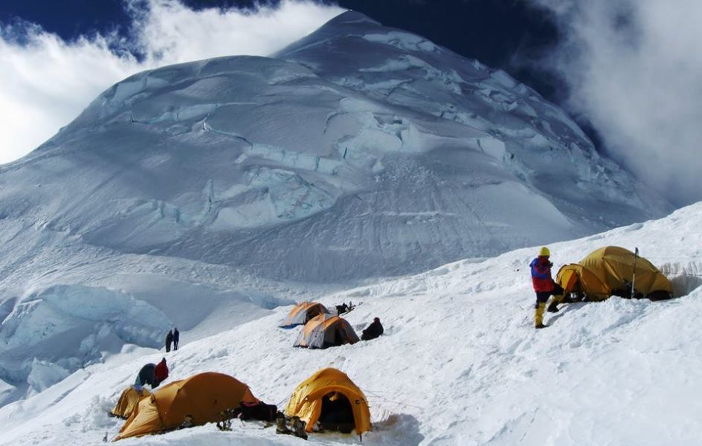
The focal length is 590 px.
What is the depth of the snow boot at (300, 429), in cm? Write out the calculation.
Opposite edges: (298, 417), (300, 438)
Actual size ≈ 33.0 cm
Apparent size = sqrt((300 - 298)^2 + (438 - 417)^2) = 21 px
Distance = focal length * actual size / apparent size = 590 * 33.0 / 21 = 927.1 cm
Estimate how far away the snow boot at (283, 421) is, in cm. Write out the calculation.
Opposite edges: (281, 412), (281, 434)
Actual size ≈ 34.2 cm
Apparent size = 434 - 412 = 22 px
Distance = focal length * actual size / apparent size = 590 * 34.2 / 22 = 917.2 cm
